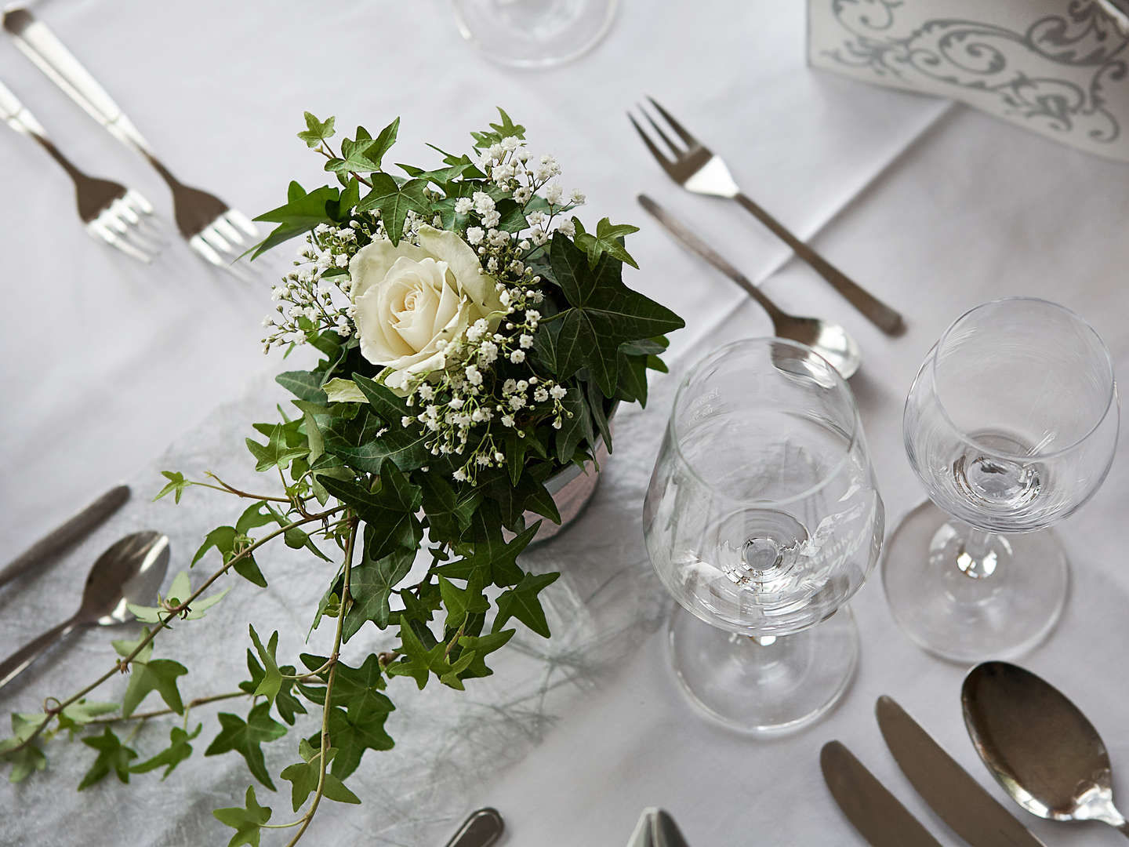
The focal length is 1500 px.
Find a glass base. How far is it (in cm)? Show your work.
Pixel: (764, 672)
Endpoints: (675, 670), (854, 672)
Apparent span = √((854 − 675)² + (672 − 670)²) = 179 px
Actual span ≈ 7.0 cm
Distance = focal length × actual span / apparent span = 1500 × 7.0 / 179 = 58.7 cm
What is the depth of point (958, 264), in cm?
62.4
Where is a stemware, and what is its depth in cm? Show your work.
Pixel: (762, 532)
Endpoints: (762, 339), (762, 728)
Apparent span = 728 − 339 = 389 px
Actual span ≈ 13.7 cm
Distance = focal length × actual span / apparent span = 1500 × 13.7 / 389 = 52.8 cm
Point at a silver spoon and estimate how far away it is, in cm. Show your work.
Pixel: (782, 321)
Endpoints: (639, 201), (856, 368)
Apparent span = √((856 − 639)² + (368 − 201)²) = 274 px
Actual span ≈ 11.3 cm
Distance = focal length × actual span / apparent span = 1500 × 11.3 / 274 = 61.9 cm
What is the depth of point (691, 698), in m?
0.580
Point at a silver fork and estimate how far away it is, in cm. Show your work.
Pixel: (723, 185)
Endpoints: (628, 113), (901, 332)
Apparent span = √((901 − 628)² + (332 − 113)²) = 350 px
Actual span ≈ 15.2 cm
Distance = focal length × actual span / apparent span = 1500 × 15.2 / 350 = 65.1 cm
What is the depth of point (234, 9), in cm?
71.6
